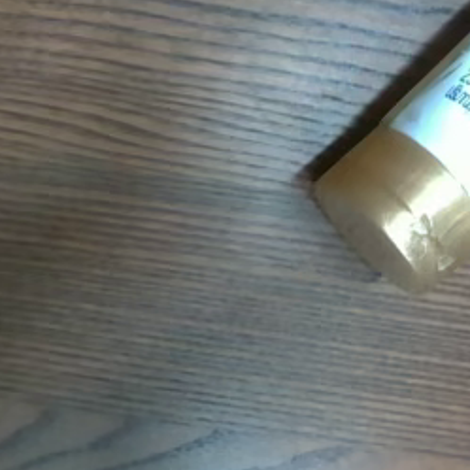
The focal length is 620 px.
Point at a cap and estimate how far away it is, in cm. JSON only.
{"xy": [393, 201], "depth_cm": 16.8}
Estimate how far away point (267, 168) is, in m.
0.215
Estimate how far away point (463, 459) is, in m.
0.231
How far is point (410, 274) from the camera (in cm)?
18.1
